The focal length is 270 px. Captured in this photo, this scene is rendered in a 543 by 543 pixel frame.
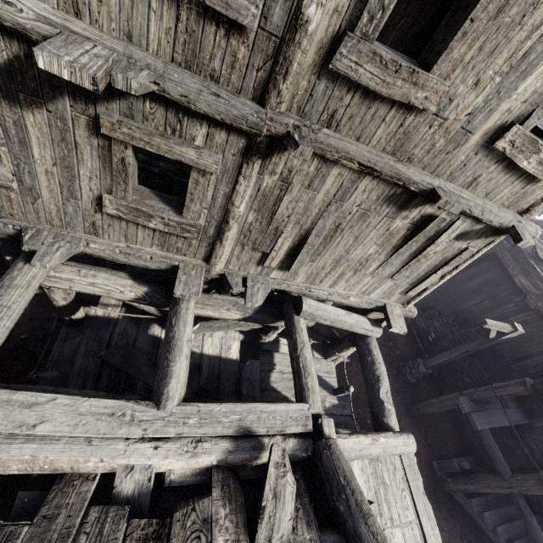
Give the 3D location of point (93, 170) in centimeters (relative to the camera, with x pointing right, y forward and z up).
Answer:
(-229, 349, 130)

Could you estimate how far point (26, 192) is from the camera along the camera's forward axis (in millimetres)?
3660

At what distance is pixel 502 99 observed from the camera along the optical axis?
3.08 meters

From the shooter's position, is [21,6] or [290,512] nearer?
[21,6]

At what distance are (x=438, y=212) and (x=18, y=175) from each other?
5.93 m

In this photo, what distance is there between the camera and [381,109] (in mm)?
3113

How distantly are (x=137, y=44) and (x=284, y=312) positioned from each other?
448 cm

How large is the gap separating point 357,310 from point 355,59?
5191 mm

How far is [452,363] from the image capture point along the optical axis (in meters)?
11.7

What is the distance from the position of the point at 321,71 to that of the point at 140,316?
594 centimetres

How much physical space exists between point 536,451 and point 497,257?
6707 mm

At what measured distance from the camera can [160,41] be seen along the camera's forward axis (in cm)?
259

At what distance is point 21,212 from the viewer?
3.89 meters

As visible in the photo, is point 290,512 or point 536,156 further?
point 536,156

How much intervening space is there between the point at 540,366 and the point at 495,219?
8.39 m

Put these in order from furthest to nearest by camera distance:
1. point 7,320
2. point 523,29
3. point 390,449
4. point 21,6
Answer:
point 390,449, point 7,320, point 523,29, point 21,6

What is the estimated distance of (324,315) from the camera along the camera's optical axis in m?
5.41

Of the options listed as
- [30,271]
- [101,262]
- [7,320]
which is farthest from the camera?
[101,262]

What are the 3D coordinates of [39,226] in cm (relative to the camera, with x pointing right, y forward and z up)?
(-347, 406, 68)

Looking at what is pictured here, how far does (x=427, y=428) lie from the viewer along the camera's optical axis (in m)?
10.5

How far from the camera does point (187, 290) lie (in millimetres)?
4535

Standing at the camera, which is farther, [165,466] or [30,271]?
[30,271]

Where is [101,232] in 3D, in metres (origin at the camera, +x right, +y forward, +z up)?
(-2.66, 4.25, 0.62)
